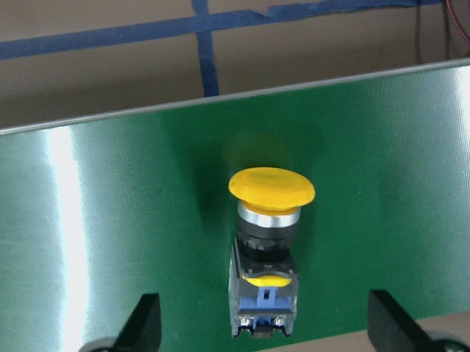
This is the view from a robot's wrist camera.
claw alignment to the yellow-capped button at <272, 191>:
Right: 0.2 inches and up: 2.0 inches.
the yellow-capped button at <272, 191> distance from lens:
6.2 inches.
